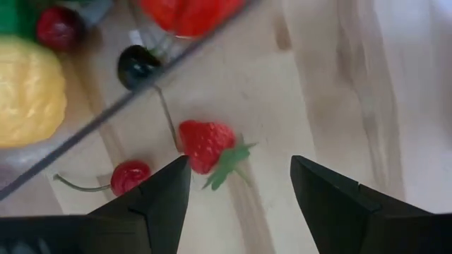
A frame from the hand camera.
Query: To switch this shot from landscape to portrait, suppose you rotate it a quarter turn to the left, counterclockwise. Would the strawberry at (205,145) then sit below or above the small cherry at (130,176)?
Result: above
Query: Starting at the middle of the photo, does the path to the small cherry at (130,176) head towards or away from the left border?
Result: towards
